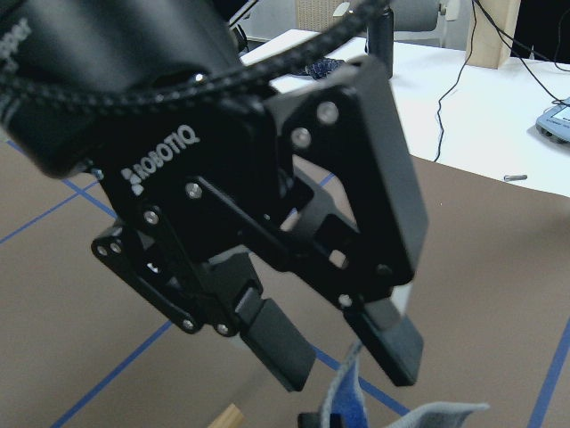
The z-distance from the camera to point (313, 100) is 4 in.
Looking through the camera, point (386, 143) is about 4 in away.
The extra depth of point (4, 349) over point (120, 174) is 16 in.
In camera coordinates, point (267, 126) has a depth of 5 in.
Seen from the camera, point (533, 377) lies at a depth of 17 in.
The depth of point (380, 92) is 4 in.
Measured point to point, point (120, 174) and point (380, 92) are 4 in apart.
